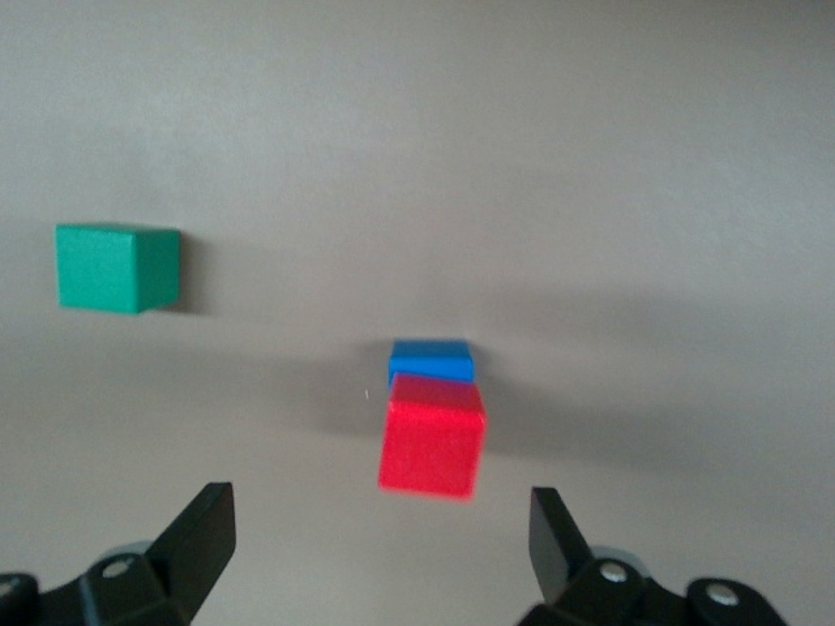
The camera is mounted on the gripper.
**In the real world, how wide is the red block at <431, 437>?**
Close to 5.0 cm.

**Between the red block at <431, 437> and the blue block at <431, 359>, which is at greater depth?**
Farther: the blue block

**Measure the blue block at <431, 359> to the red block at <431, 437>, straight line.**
Straight line: 5.5 cm.

